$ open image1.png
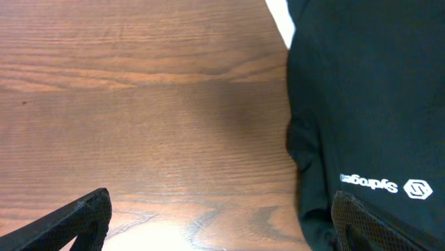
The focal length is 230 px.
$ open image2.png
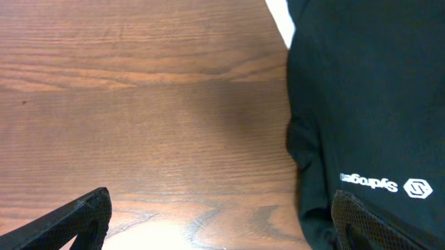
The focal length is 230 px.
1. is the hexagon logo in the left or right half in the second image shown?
Right.
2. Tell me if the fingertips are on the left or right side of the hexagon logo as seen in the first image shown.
Left.
